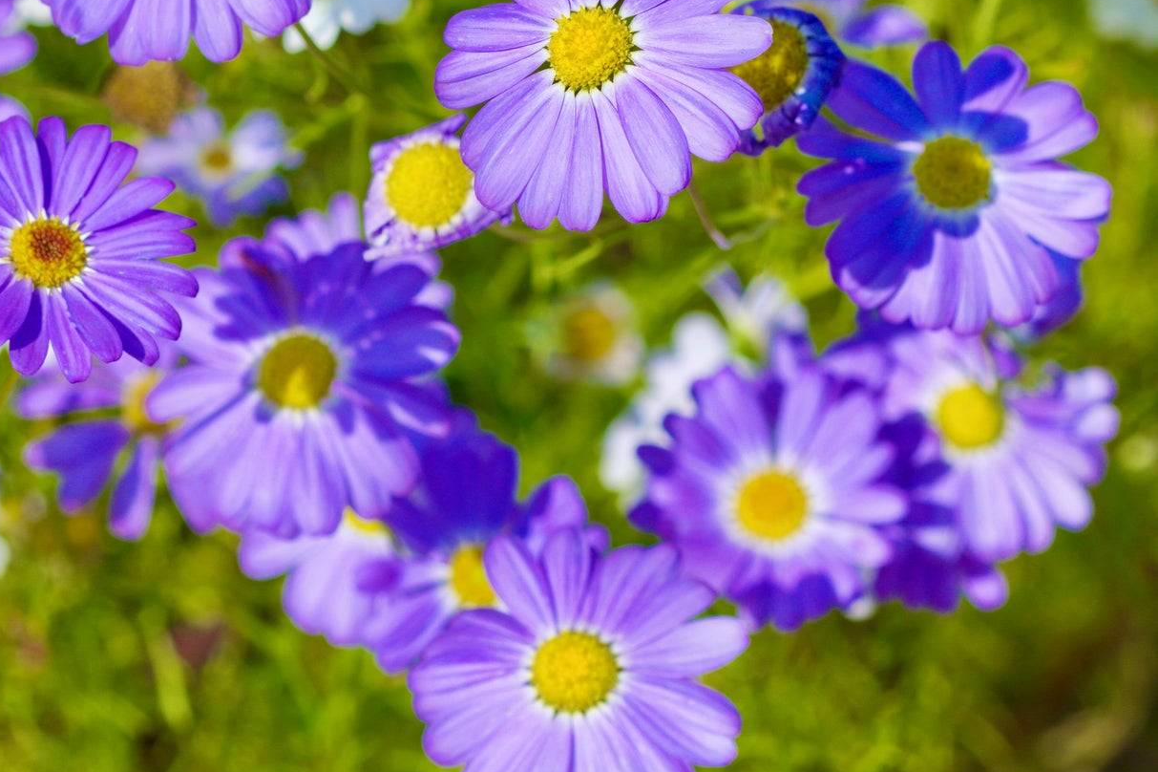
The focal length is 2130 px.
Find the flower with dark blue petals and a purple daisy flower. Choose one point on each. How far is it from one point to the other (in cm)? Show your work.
Flower with dark blue petals: at (954, 190), depth ≈ 15.8 cm
Purple daisy flower: at (579, 688), depth ≈ 15.9 cm
Offset in the image plane ≈ 4.6 cm
Depth offset = 15.9 − 15.8 = 0.1 cm
Distance = √(offset in the image plane² + depth offset²) = √(4.6² + 0.1²) = 4.6 cm
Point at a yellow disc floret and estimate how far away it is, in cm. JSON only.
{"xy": [429, 184], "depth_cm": 15.8}
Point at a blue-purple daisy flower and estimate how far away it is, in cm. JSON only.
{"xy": [603, 66], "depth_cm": 14.7}
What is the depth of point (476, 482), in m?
0.171
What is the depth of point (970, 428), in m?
0.182
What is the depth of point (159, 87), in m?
0.180
